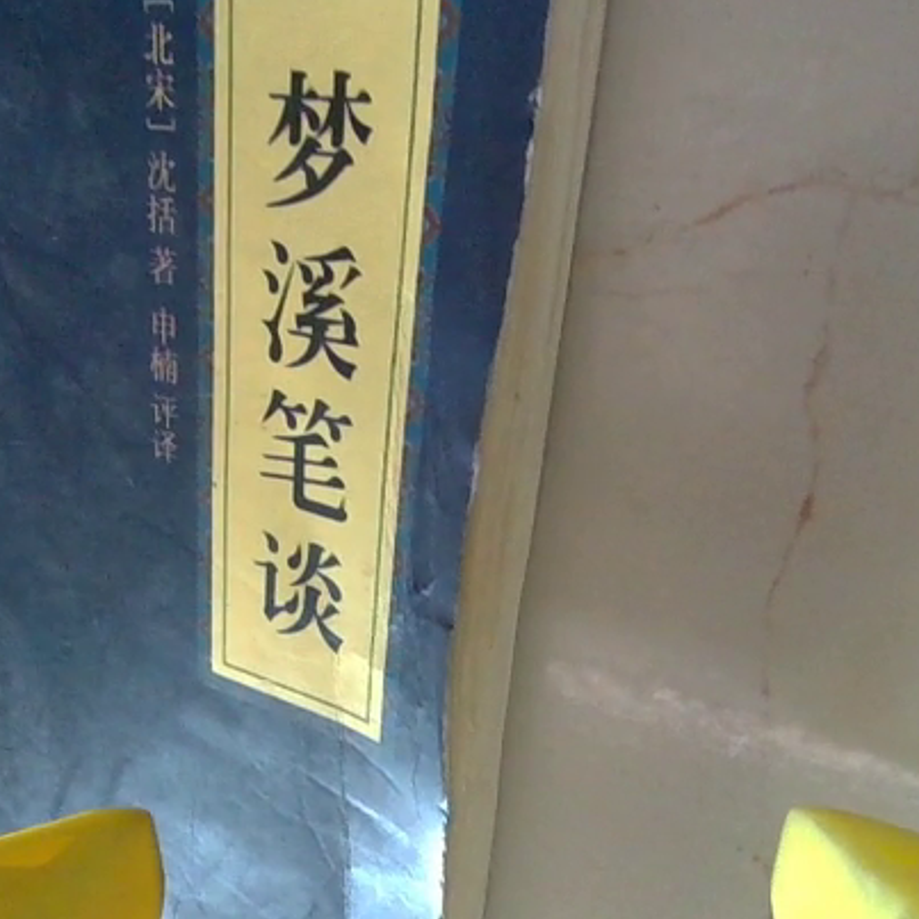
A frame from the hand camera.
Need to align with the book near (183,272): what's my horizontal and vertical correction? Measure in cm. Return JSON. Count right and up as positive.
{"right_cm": -3.8, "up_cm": 5.0}
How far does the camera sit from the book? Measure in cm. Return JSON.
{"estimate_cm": 11.9}
